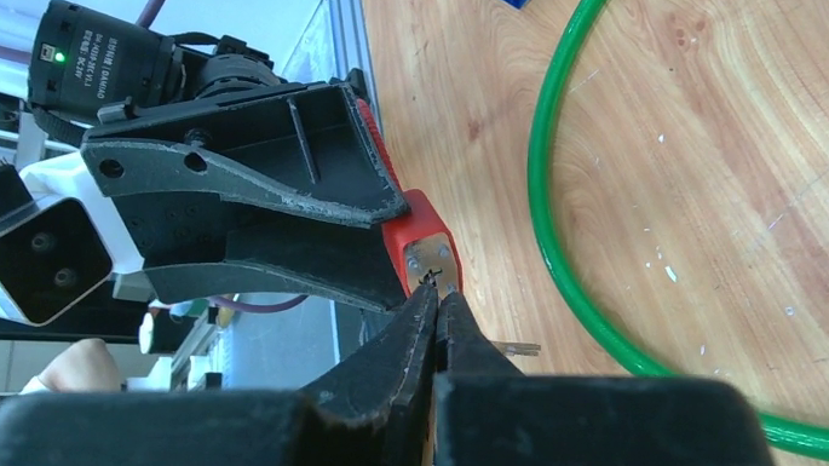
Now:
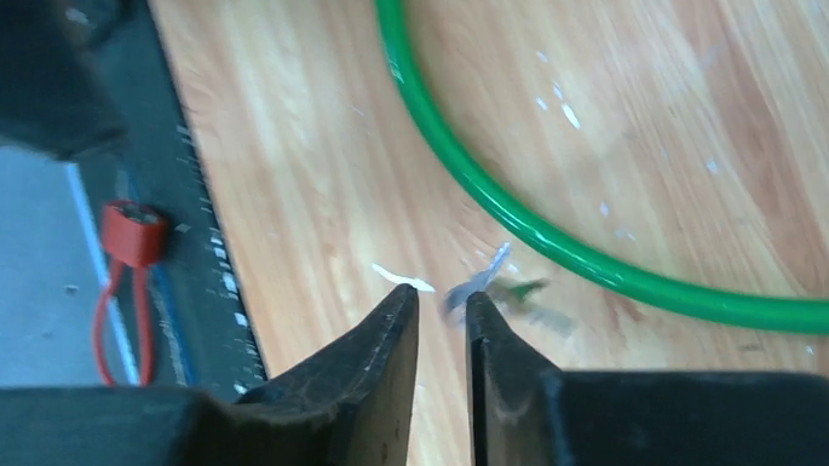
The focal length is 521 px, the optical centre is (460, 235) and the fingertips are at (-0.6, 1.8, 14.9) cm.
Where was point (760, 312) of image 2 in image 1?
out of view
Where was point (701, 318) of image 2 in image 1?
[802, 455]
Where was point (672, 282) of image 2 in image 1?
[762, 415]
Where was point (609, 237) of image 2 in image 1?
[708, 374]
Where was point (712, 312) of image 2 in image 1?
[806, 447]
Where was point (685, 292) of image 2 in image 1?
[780, 426]
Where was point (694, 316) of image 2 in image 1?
[795, 453]
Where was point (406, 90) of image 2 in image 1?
[547, 256]
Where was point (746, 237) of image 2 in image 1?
out of view
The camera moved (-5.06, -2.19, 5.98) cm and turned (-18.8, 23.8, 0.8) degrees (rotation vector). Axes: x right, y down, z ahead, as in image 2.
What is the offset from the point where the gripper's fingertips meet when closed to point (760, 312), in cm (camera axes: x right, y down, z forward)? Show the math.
Match in image 1: out of view, so can't triangulate
Estimated depth ≈ 16.9 cm
Right of the camera = (x − centre x) × depth / focal length = (760 − 460) × 16.9 / 521 = 9.7 cm
Down from the camera = (y − centre y) × depth / focal length = (312 − 235) × 16.9 / 521 = 2.5 cm
From the fingertips = (right, down, depth) − fingertips = (9.7, 2.5, 16.9) − (-0.6, 1.8, 14.9) = (10.3, 0.7, 2.0) cm
If I closed now, would that point be between the fingertips? no
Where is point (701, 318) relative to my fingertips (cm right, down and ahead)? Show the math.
Match in image 1: (802, 455)
Lens distortion: small
Corrected for the turn = (802, 455) rotated by (18.8, -23.8, -0.8) degrees = (535, 251)
Shift in x = 535 − 701 = -166 px
Pixels from centre = 535 − 460 = 75 px
Depth = (focal length × move right − pixels from centre × move ahead) / shift = (521 × (-5.06) − 75 × 5.98) / (-166) = (-2636.26 − 448.5) / (-166) = -3084.76 / (-166) = 18.6 cm
Right of the camera = (x − centre x) × depth / focal length = (701 − 460) × 18.6 / 521 = 8.6 cm
Down from the camera = (y − centre y) × depth / focal length = (318 − 235) × 18.6 / 521 = 3.0 cm
From the fingertips = (right, down, depth) − fingertips = (8.6, 3.0, 18.6) − (-0.6, 1.8, 14.9) = (9.2, 1.2, 3.7) cm
If I closed now, would that point be between the fingertips? no
